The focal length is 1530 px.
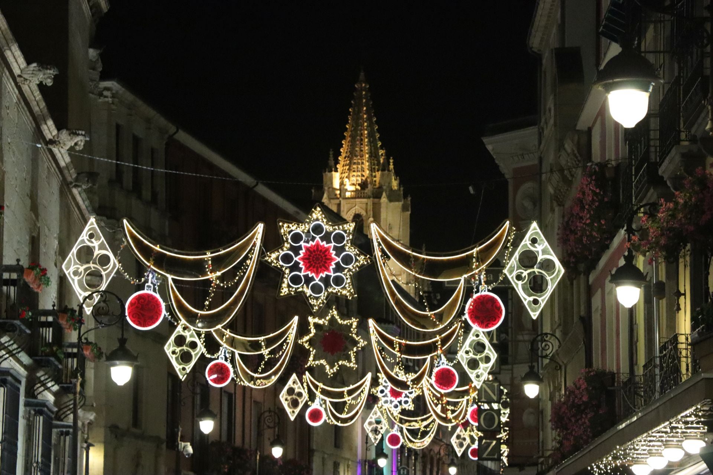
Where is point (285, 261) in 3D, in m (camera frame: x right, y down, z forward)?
(-1.18, 0.39, 25.70)

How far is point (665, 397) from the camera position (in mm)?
16375

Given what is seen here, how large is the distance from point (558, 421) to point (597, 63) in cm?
924

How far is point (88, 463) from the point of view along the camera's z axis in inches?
1316

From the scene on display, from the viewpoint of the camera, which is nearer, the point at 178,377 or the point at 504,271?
the point at 504,271

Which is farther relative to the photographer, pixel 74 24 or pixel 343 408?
pixel 343 408

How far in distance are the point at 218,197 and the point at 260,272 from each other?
203 inches

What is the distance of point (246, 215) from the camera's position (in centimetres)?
5450

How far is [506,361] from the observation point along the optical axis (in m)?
53.8

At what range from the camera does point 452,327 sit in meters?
30.3

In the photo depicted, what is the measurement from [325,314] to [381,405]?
33.6 ft

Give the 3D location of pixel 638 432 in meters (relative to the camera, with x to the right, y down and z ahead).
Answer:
(3.40, 2.35, 18.47)

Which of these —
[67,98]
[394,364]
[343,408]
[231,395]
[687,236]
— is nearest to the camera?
[687,236]

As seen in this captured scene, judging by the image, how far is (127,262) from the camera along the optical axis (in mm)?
42531

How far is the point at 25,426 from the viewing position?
84.3 feet

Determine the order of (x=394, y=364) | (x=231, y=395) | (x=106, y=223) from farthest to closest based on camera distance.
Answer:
(x=394, y=364), (x=231, y=395), (x=106, y=223)

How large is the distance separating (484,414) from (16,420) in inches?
887

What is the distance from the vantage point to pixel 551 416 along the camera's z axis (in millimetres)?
28984

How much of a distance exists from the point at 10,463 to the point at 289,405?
30.6 meters

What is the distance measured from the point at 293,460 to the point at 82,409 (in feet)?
72.0

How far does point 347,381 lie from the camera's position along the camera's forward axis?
2827 inches

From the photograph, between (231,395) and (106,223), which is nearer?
(106,223)

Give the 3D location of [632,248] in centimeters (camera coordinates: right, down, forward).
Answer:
(379, 15, 2108)
